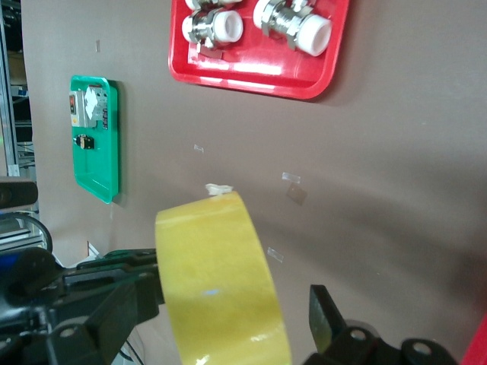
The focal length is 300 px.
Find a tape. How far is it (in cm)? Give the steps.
Pixel: (222, 303)
Opposite edges: (166, 303), (270, 275)
Apparent size = sqrt((270 - 166)^2 + (303 - 275)^2) = 108 px
True size: about 6.6 cm
Distance from the camera = focal length * true size / apparent size = 300 * 6.6 / 108 = 18.3 cm
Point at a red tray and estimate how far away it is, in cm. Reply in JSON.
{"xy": [259, 64], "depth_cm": 43.9}
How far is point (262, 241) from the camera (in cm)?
48.9
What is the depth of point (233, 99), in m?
0.485
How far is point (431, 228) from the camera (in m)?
0.322
